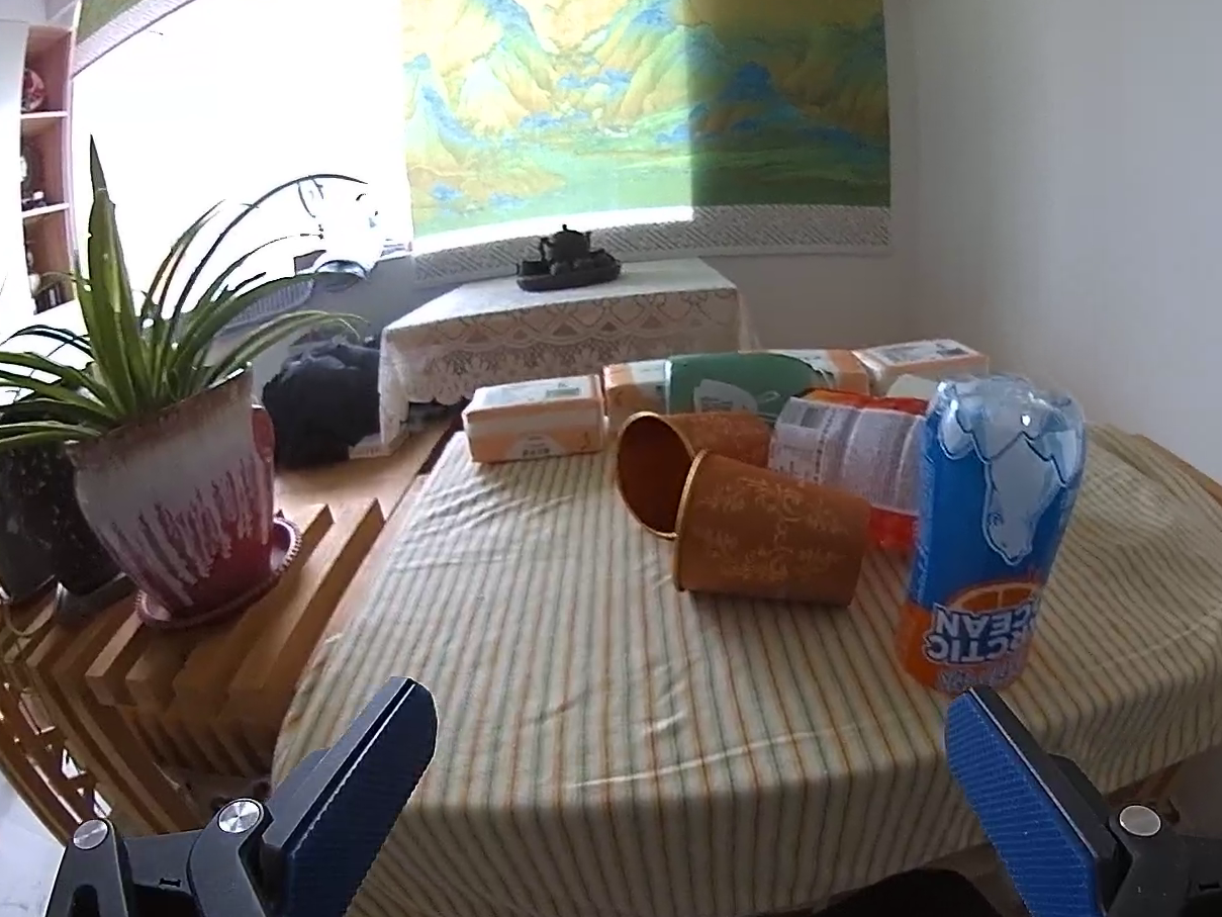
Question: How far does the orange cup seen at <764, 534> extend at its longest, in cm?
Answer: It's 9.4 centimeters long.

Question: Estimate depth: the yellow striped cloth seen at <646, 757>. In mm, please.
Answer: I'd estimate 240 millimeters.

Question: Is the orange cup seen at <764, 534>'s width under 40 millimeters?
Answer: No

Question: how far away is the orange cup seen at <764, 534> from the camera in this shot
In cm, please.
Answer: Somewhere near 30.0 centimeters.

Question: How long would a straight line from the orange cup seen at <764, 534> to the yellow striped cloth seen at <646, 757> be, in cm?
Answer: Straight line: 12.0 centimeters.

